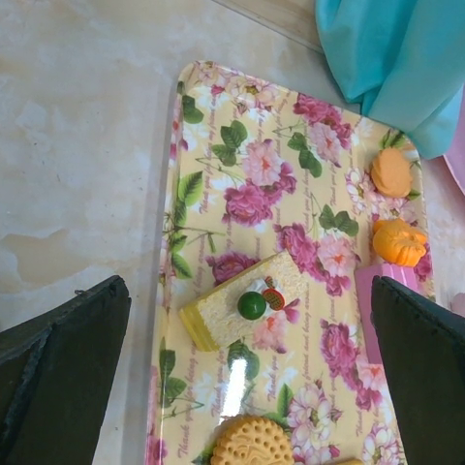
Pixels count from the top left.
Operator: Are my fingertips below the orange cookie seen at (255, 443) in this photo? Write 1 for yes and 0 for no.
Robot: 0
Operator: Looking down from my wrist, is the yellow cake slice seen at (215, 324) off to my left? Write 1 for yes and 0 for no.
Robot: 1
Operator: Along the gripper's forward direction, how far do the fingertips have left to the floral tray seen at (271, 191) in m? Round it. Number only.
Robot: 0.12
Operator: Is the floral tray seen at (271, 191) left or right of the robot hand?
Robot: right
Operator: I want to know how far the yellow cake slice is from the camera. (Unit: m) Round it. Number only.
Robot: 0.21
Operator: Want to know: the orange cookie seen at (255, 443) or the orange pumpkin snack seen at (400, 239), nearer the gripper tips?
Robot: orange cookie
